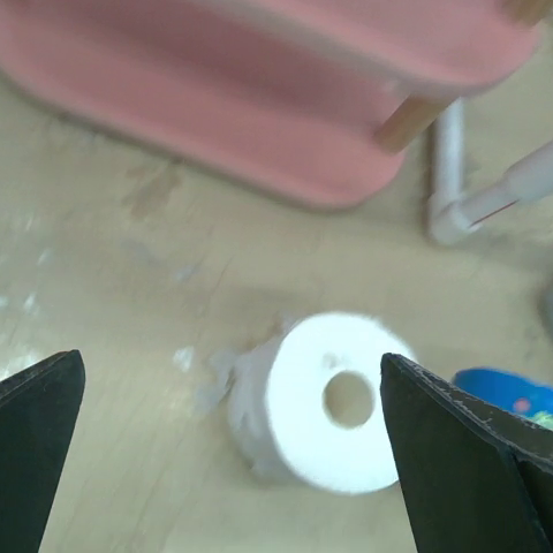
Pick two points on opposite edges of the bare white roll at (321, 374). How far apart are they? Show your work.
Real size ≈ 10.5 cm
Edge pixels: (307, 483), (329, 313)
Size in the image = sqrt((329 - 307)^2 + (483 - 313)^2) = 171 px
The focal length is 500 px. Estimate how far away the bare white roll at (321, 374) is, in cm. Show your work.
Distance = focal length * real size / size in the image = 500 * 10.5 / 171 = 30.7 cm
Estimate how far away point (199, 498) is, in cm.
37.0
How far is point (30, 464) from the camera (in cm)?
11.2
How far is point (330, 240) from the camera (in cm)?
46.2
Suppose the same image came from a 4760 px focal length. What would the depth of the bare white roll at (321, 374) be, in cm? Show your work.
Distance = focal length * real size / size in the image = 4760 * 10.5 / 171 = 292.3 cm
